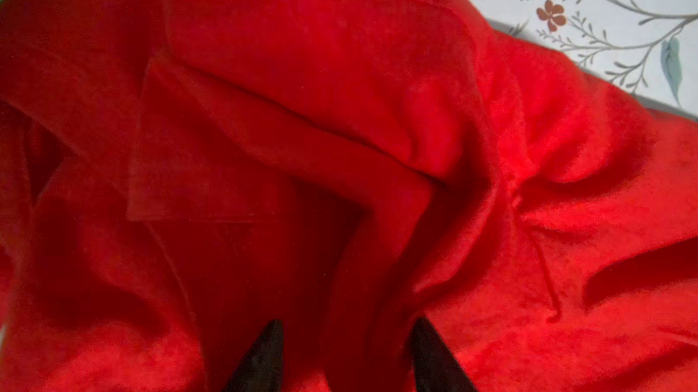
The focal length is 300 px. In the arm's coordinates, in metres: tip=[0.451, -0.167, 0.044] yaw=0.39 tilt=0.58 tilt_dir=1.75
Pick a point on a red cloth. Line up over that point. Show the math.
Red cloth: at (238, 128)
Spot straight below the gripper: (341, 332)
Gap right in the image ≈ -0.035 m
Gap up in the image ≈ 0.064 m
Image right, in the arm's axes = (cos(yaw), sin(yaw)) = (cos(0.39), sin(0.39)) = (0.925, 0.380)
Image up, in the arm's axes = (-sin(yaw), cos(yaw)) = (-0.380, 0.925)
Move = gap right * image right + gap up * image up = -0.035 * (0.925, 0.380) + 0.064 * (-0.380, 0.925) = (-0.057, 0.046) m
New position = tip + move = (0.451, -0.167) + (-0.057, 0.046) = (0.394, -0.121) m
Distance to move = sqrt((-0.057)^2 + 0.046^2) = 0.073 m
Already lined up (within 0.02 m)? 0.073 >= 0.02, so no
